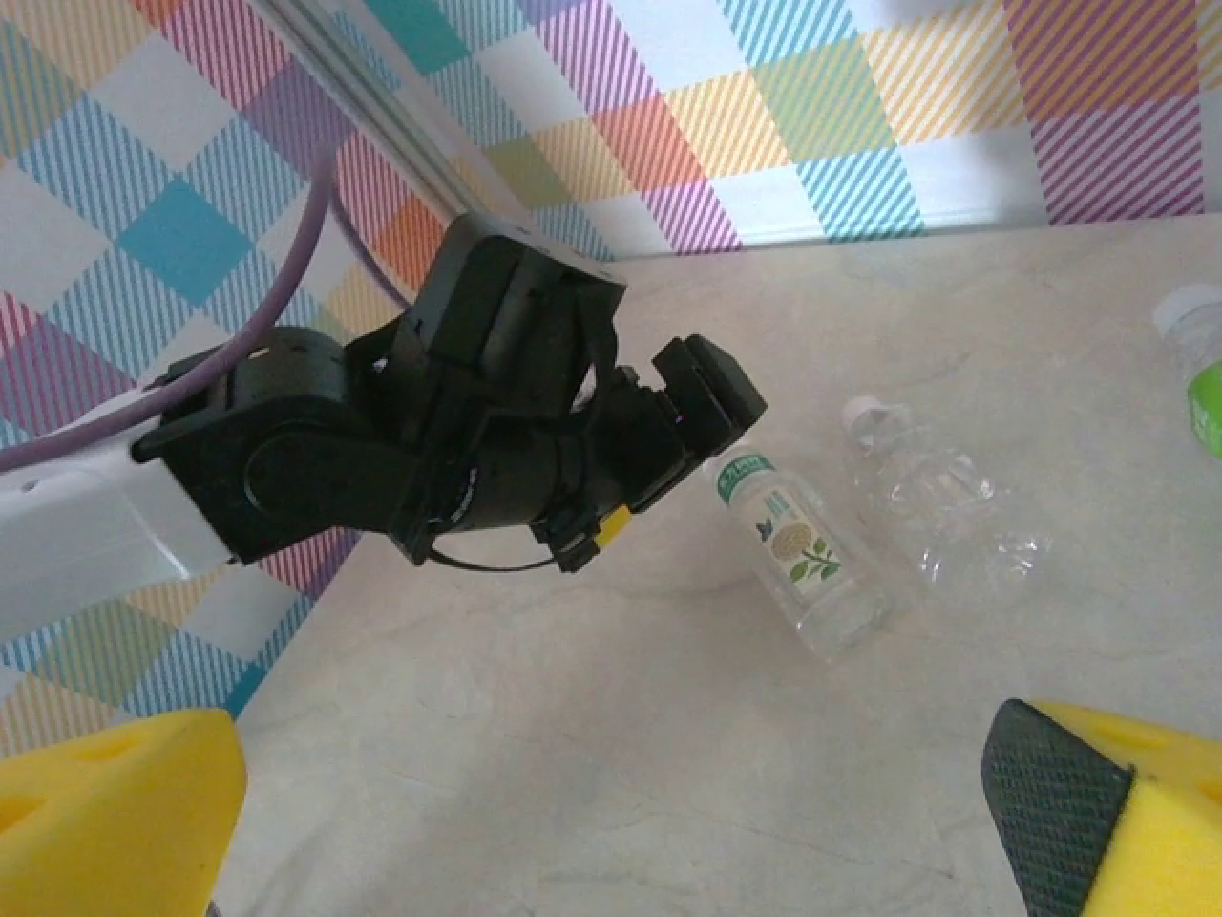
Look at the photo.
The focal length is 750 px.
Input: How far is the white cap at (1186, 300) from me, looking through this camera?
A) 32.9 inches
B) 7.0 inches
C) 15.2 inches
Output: C
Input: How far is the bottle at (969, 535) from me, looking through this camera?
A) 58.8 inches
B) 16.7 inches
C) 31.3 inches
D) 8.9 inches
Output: B
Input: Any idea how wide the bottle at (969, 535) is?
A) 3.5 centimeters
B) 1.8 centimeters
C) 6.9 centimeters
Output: C
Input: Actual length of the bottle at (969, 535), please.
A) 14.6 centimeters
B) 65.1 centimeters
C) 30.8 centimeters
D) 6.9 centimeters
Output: A
